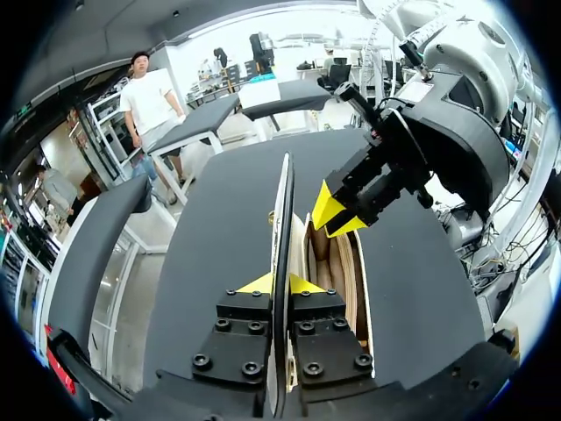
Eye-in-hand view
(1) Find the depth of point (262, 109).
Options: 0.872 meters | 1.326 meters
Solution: 1.326 meters
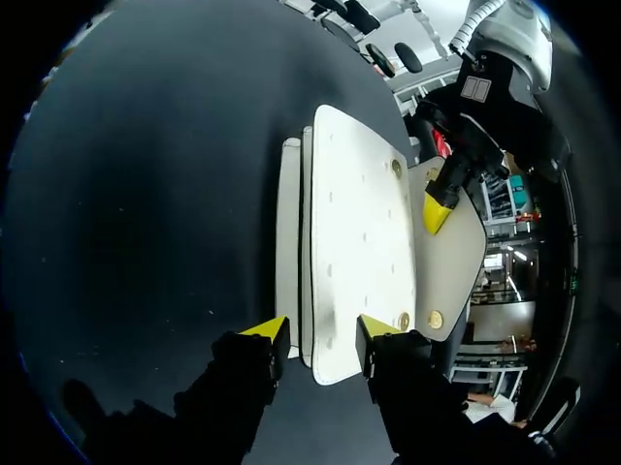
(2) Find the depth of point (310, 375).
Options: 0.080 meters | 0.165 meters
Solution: 0.165 meters
